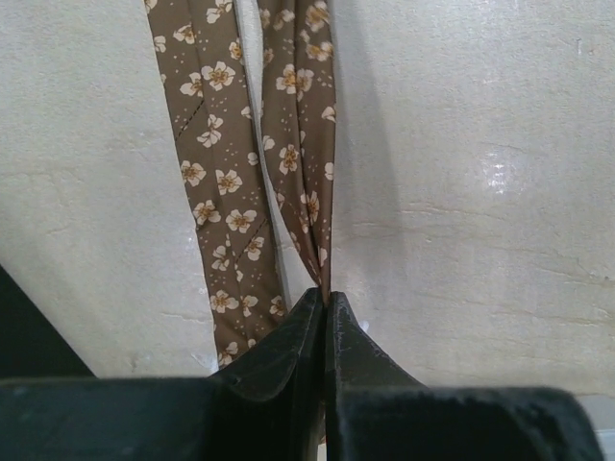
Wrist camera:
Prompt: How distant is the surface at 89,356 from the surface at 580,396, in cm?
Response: ~25.8 centimetres

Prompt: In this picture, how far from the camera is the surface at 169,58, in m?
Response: Roughly 0.179 metres.

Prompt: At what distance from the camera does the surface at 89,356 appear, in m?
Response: The camera is 0.222 metres from the surface at 89,356.

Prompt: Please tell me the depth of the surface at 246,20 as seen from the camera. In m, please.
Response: The depth is 0.176 metres.

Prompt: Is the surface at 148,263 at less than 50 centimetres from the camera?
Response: yes

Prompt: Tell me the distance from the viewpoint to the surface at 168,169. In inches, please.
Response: It's about 7.7 inches away.

